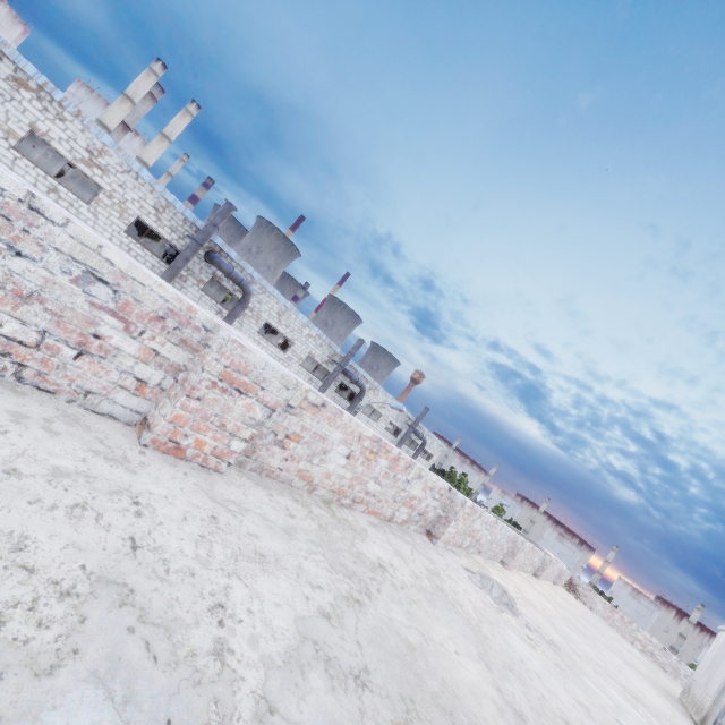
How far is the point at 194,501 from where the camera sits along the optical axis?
194 centimetres

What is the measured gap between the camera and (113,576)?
1219 mm

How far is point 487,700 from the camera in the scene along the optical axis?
228cm

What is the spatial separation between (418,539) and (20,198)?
16.5 feet

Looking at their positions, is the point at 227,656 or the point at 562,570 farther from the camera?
the point at 562,570

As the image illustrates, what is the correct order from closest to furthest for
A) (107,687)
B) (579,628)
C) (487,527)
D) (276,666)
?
(107,687)
(276,666)
(487,527)
(579,628)

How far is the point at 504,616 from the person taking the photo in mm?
4453

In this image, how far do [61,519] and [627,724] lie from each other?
5990 mm

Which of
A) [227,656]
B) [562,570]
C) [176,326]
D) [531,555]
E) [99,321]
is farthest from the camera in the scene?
[562,570]

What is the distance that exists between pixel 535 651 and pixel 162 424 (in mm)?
4627

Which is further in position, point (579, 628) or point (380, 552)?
point (579, 628)

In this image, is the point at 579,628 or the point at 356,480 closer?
the point at 356,480

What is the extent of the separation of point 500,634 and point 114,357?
14.0 feet

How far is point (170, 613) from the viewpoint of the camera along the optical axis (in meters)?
1.24

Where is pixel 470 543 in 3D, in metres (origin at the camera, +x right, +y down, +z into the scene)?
(2.02, 3.38, 6.77)

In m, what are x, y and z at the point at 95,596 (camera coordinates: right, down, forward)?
(-0.82, 0.72, 1.11)

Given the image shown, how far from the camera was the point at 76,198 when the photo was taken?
16.1 m

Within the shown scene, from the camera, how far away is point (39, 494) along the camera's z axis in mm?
1296

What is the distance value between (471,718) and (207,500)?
6.14ft

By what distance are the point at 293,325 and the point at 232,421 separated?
23.7 m

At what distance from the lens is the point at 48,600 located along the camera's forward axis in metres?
1.01

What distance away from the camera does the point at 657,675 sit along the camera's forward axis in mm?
11609

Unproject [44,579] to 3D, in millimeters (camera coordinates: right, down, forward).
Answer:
(-923, 630, 1053)
